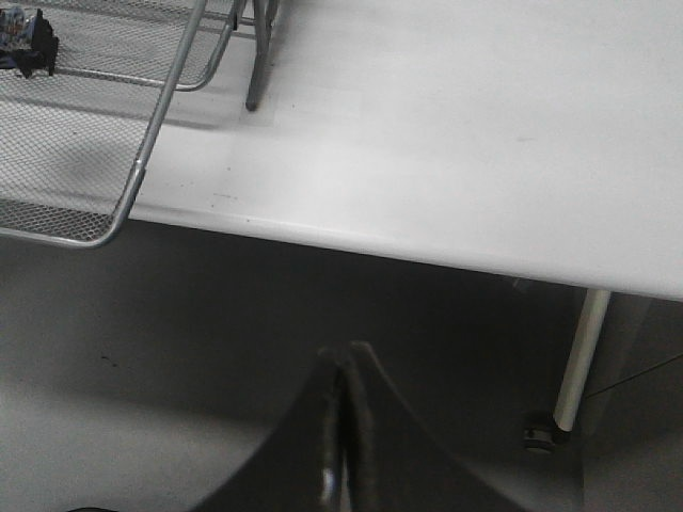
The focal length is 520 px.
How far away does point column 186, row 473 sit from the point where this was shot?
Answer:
Point column 186, row 473 sits about 100.8 cm away.
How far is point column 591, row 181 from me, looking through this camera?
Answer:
Close to 44.5 cm.
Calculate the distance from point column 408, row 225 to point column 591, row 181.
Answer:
Somewhere around 16.3 cm.
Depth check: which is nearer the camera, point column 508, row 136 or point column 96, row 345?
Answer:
Point column 508, row 136 is closer to the camera.
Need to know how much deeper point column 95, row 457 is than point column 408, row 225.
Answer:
It's 59.6 cm deeper.
